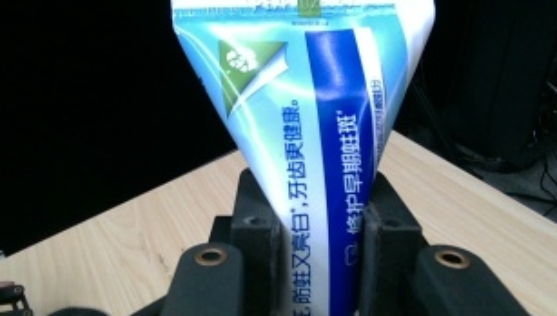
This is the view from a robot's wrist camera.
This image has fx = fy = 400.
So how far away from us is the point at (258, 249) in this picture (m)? The depth is 0.076m.
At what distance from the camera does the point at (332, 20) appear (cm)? Close to 8.2cm.
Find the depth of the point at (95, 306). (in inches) About 14.5in from the camera.
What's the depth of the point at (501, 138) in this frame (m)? Roughly 1.269m from the viewpoint.
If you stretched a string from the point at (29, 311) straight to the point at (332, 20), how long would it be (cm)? Around 36.1cm, point to point.
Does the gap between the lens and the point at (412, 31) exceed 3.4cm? yes
